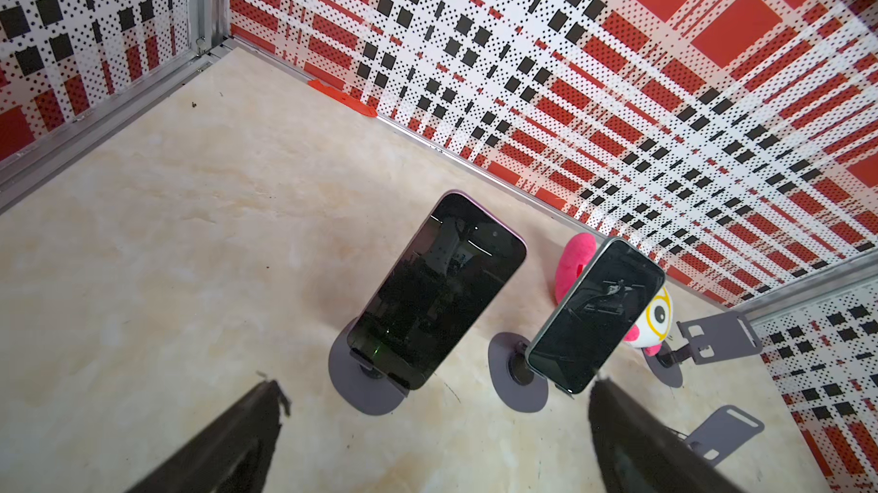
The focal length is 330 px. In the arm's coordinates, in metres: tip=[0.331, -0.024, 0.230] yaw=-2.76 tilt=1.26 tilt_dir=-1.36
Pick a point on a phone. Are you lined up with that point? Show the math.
Phone: pixel (464, 252)
Going straight down, the gripper lands at: (294, 488)
Error right in the image ≈ 0.057 m
Error up in the image ≈ 0.110 m
Image right, in the arm's axes = (cos(yaw), sin(yaw)) = (cos(-2.76), sin(-2.76)) = (-0.928, -0.372)
Image up, in the arm's axes = (-sin(yaw), cos(yaw)) = (0.372, -0.928)
Move = error right · image right + error up · image up = 0.057 · (-0.928, -0.372) + 0.110 · (0.372, -0.928) = (-0.012, -0.123) m
Target = tip + move = (0.331, -0.024) + (-0.012, -0.123) = (0.319, -0.147) m
Distance to move = √((-0.012)² + (-0.123)²) = 0.124 m
Lined up (within 0.02 m)? 0.124 ≥ 0.02, so no
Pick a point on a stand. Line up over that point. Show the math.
Stand: pixel (519, 385)
Going straight down, the gripper lands at: (294, 488)
Error right in the image ≈ 0.223 m
Error up in the image ≈ 0.094 m
Image right, in the arm's axes = (cos(yaw), sin(yaw)) = (cos(-2.76), sin(-2.76)) = (-0.928, -0.372)
Image up, in the arm's axes = (-sin(yaw), cos(yaw)) = (0.372, -0.928)
Move = error right · image right + error up · image up = 0.223 · (-0.928, -0.372) + 0.094 · (0.372, -0.928) = (-0.172, -0.170) m
Target = tip + move = (0.331, -0.024) + (-0.172, -0.170) = (0.159, -0.194) m
Distance to move = √((-0.172)² + (-0.170)²) = 0.242 m
Lined up to begin with (within 0.02 m)? 0.242 ≥ 0.02, so no
